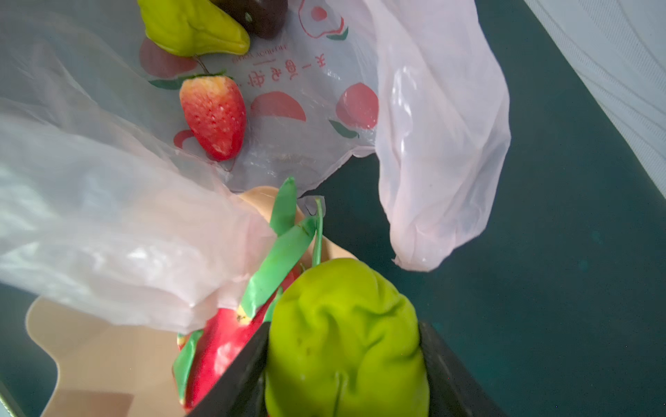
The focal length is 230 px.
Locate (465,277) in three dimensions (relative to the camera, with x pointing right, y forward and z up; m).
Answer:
(0.150, 0.282, -0.085)

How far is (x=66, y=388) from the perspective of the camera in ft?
0.57

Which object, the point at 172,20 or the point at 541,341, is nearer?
the point at 172,20

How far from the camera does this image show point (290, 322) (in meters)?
0.08

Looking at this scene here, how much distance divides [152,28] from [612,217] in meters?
0.59

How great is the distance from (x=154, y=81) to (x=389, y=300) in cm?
31.8

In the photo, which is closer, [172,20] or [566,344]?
[172,20]

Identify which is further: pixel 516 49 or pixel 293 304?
pixel 516 49

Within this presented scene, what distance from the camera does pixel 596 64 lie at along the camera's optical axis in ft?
1.07

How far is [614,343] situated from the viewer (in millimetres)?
299

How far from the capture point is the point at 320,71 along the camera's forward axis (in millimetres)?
279

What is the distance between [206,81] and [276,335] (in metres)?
0.23

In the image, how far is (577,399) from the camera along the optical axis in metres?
0.28

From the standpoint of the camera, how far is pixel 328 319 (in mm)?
78

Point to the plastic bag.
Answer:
(415,108)

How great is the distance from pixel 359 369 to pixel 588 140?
1.477 feet

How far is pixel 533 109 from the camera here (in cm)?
32.5

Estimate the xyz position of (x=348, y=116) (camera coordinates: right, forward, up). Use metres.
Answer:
(0.010, 0.281, 0.097)
